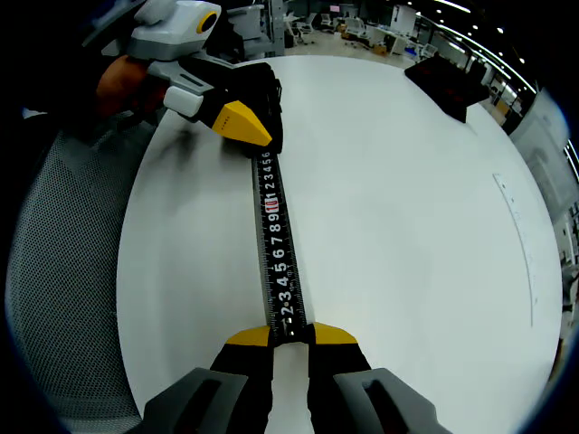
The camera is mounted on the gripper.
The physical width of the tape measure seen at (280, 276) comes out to 0.023 m.
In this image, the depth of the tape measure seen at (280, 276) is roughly 0.118 m.
